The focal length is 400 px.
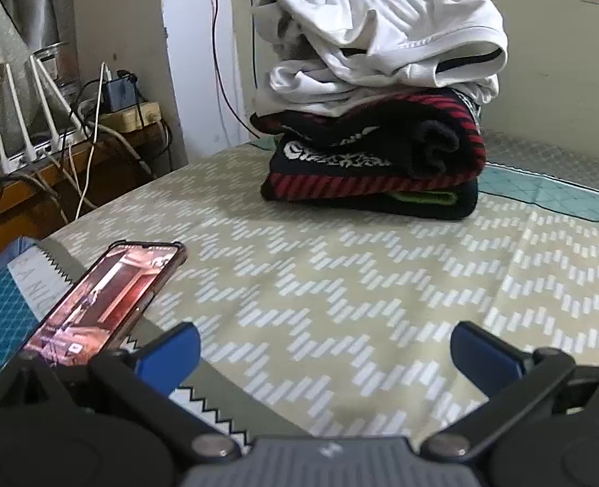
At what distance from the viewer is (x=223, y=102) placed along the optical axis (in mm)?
695

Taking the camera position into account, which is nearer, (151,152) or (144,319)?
(144,319)

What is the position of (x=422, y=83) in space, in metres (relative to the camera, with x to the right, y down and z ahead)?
(0.088, -0.117, 0.265)

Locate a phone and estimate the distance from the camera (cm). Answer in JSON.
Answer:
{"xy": [105, 299], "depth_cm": 25.6}

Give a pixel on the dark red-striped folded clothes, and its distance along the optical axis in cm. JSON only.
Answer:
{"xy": [374, 165], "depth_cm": 31.1}

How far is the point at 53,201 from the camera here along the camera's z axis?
0.54 m

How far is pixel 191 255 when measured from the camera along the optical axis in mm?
308

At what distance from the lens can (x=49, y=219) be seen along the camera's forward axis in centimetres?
55.9

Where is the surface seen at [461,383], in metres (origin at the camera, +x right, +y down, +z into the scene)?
(0.077, 0.068, 0.174)

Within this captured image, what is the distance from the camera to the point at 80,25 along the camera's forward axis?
735mm

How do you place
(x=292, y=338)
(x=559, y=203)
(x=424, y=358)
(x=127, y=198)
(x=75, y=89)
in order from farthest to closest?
(x=75, y=89) → (x=127, y=198) → (x=559, y=203) → (x=292, y=338) → (x=424, y=358)

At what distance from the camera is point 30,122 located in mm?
544

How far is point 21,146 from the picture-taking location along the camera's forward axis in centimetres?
52.9

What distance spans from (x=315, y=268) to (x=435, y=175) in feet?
0.37

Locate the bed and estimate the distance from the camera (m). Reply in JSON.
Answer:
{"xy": [374, 294], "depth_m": 0.242}

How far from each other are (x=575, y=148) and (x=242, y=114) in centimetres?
57.6

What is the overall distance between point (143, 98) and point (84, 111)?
11.8 centimetres

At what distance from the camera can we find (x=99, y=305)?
0.25 m

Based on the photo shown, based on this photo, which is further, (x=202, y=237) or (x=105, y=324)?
(x=202, y=237)

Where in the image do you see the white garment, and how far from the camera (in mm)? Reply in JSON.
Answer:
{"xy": [390, 36], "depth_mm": 295}

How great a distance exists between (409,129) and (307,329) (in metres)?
0.16
